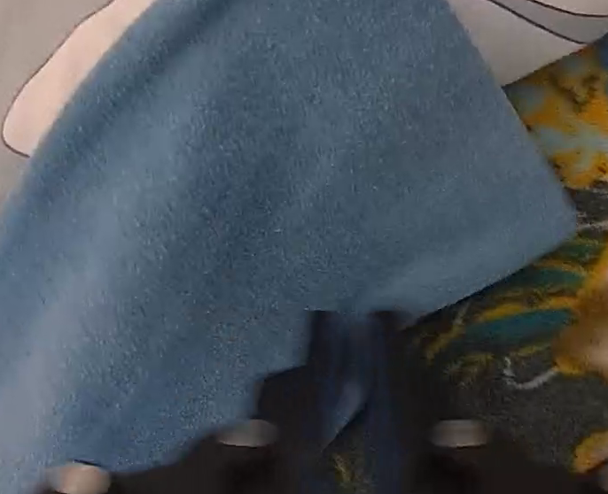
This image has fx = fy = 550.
From this vantage point, how far off is the spot at <424, 345> in inches? Roughly is fine. Say it as you would aloud. five inches
From this vantage point, how far off is the spot at <599, 193> in inches? Roughly is fine. Say it as you would aloud. five inches
From this vantage point, how far off is the spot at <361, 127> in inches? Roughly is fine. Say it as you would aloud. four inches
From this vantage point, how far off is the spot at <7, 48> in inches? Roughly is fine. Say it as you would aloud. five inches
From this vantage point, how far off is the spot at <463, 12> in inches? Roughly is fine. Say it as you would aloud. four inches
From this vantage point, how far off is the spot at <129, 297> in inches? Roughly is fine. Say it as you would aloud. four inches
